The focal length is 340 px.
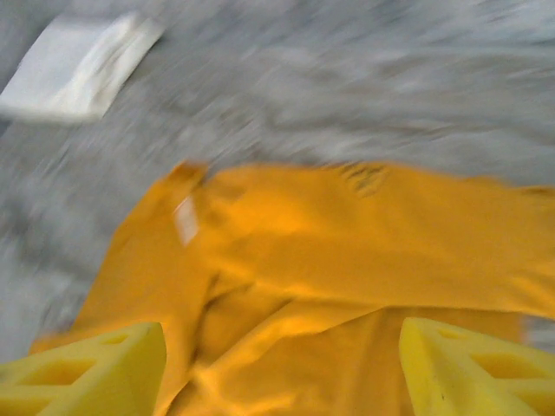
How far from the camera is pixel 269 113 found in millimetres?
433

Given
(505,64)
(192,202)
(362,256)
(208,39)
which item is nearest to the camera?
(362,256)

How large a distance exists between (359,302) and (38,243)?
0.41 m

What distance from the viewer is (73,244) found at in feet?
1.39

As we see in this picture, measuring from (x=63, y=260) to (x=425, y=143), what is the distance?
44.6cm

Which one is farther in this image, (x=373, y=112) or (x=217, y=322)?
(x=373, y=112)

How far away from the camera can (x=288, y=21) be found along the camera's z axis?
476 millimetres

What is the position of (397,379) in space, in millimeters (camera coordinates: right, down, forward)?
(94, 136, 266)

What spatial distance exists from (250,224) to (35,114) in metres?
0.47

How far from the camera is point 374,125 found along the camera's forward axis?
383 millimetres

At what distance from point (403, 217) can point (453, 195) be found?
2.07 inches

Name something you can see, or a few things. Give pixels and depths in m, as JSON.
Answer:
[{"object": "folded white t-shirt", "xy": [78, 65], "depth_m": 0.529}, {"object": "wrinkled cloth", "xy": [348, 260], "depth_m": 0.305}]

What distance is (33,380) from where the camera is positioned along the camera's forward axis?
0.213ft

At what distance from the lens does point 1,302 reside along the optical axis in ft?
1.35

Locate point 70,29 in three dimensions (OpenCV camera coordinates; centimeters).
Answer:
(-37.9, -32.7, 61.0)

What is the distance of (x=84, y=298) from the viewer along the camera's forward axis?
383 mm

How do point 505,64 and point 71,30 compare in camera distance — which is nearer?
point 505,64

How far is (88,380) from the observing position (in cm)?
6.2
